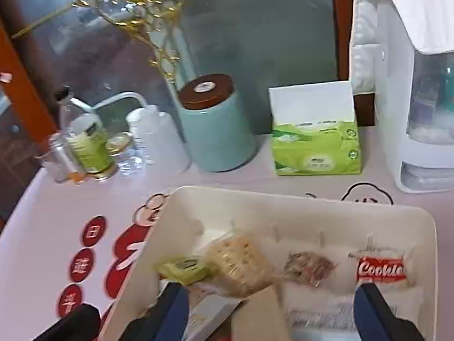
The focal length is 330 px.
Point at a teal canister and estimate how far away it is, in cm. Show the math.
Position in the image: (220, 140)
Endpoints: (196, 78), (231, 169)
Size in pixels = √((231 - 196)² + (169 - 78)²) = 97 px
True size ≈ 15.2 cm
Depth = focal length · true size / size in pixels = 330 · 15.2 / 97 = 51.7 cm
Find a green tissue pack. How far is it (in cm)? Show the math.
Position in the image: (315, 130)
Endpoints: (309, 84), (318, 174)
Size in pixels = √((318 - 309)² + (174 - 84)²) = 90 px
True size ≈ 13.3 cm
Depth = focal length · true size / size in pixels = 330 · 13.3 / 90 = 48.8 cm
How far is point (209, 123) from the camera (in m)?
0.449
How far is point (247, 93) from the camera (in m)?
0.544
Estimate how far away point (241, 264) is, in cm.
36.3
